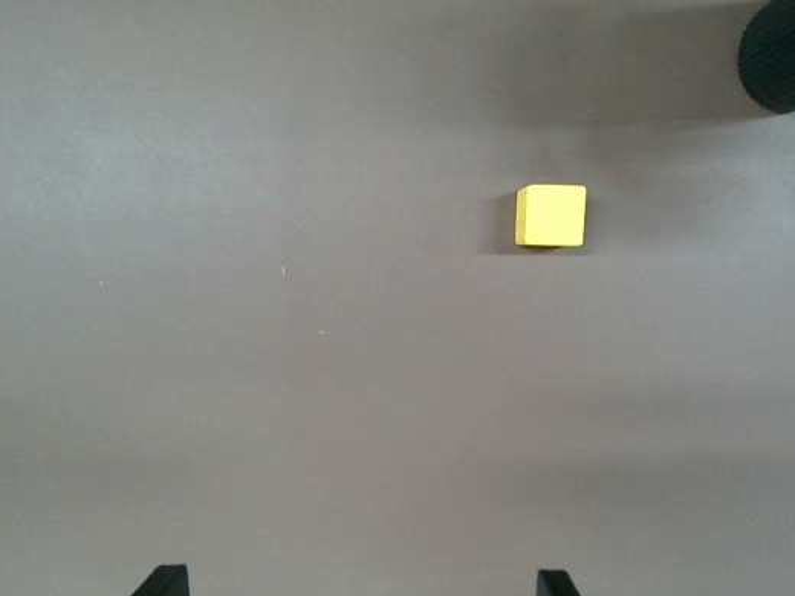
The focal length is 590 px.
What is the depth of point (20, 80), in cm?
52.2
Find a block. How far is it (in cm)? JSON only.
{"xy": [551, 210], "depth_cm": 49.3}
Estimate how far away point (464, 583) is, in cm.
61.2
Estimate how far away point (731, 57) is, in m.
0.52
